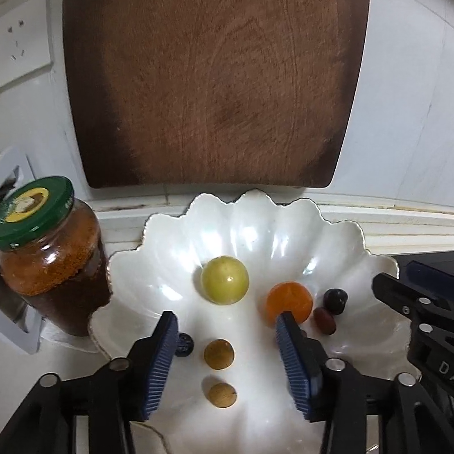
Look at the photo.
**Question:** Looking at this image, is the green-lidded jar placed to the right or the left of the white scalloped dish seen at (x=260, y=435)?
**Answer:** Left.

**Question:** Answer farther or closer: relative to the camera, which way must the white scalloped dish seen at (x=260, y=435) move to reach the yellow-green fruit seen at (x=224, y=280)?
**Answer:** Farther.

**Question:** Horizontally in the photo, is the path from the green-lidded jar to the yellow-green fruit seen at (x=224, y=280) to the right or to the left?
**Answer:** Right.

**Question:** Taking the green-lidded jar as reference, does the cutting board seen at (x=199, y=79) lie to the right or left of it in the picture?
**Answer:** Right.

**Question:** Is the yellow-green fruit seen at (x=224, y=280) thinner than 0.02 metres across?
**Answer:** Nope.

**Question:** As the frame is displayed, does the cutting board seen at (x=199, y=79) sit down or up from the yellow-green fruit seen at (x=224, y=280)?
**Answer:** Up.

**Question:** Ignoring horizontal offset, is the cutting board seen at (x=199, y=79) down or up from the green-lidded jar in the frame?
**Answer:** Up.

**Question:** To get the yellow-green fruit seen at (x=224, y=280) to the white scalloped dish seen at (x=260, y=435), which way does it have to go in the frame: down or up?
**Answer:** Down.

